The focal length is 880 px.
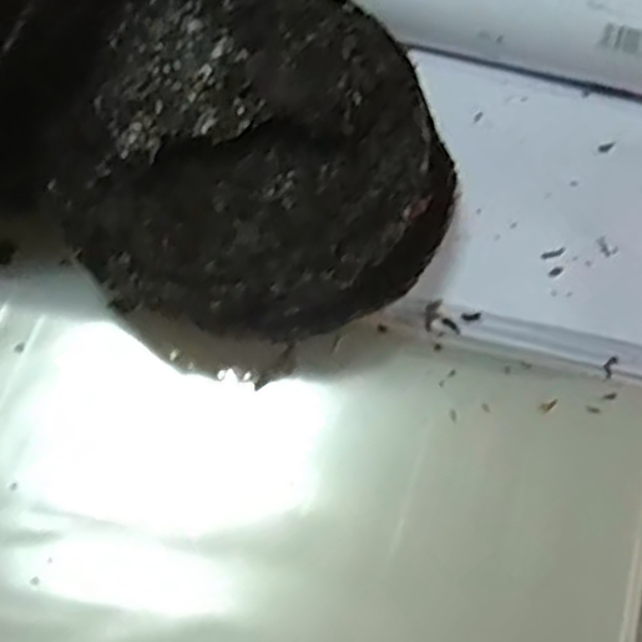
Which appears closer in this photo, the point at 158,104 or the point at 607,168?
the point at 158,104

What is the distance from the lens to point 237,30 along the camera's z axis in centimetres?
49.8

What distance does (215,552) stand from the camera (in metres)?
0.448

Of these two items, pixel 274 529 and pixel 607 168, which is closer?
pixel 274 529

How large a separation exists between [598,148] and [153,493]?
33.0 cm

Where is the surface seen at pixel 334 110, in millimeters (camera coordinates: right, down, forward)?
(8, -109, 463)

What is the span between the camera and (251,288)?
445 millimetres

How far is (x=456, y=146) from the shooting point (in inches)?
21.22

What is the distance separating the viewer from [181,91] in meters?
0.473

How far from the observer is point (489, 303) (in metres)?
0.493

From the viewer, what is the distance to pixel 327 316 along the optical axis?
1.523ft

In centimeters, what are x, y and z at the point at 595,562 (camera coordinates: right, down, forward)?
(14.1, 12.4, 44.0)

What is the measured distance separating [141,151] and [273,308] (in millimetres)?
104

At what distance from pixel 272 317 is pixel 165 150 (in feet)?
0.342

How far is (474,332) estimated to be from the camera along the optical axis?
487 millimetres

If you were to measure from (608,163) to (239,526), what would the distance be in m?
0.304

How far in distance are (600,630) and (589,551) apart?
39 mm

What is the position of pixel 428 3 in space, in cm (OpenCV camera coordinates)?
(7.0, -20.4, 57.5)

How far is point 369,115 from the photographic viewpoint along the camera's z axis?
0.462 metres

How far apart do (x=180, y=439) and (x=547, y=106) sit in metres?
0.301

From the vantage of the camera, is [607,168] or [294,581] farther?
[607,168]
